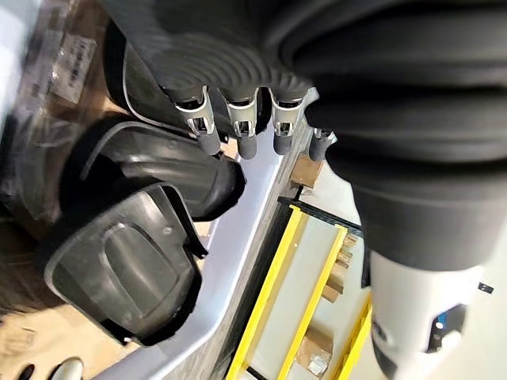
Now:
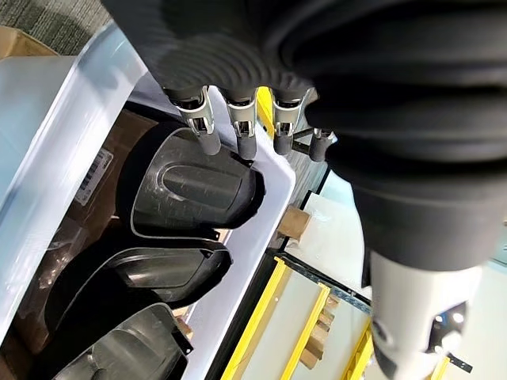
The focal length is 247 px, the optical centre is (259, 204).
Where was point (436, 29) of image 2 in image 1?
on the gripper
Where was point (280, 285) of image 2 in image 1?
[297, 231]
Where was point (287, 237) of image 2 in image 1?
[301, 186]
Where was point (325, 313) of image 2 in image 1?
[344, 251]
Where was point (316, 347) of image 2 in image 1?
[337, 283]
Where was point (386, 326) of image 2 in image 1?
on the gripper
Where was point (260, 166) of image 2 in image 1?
hidden
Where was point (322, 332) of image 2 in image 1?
[342, 269]
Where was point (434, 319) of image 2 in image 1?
on the gripper
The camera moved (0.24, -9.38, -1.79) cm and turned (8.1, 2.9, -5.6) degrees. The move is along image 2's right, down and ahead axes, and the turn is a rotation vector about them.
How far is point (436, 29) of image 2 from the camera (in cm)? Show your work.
Same point in image 1: it moves with the camera, so can't triangulate
Depth by eye ≈ 3.8 cm
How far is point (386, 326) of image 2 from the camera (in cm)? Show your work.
Same point in image 1: it moves with the camera, so can't triangulate
Depth by eye ≈ 7.2 cm
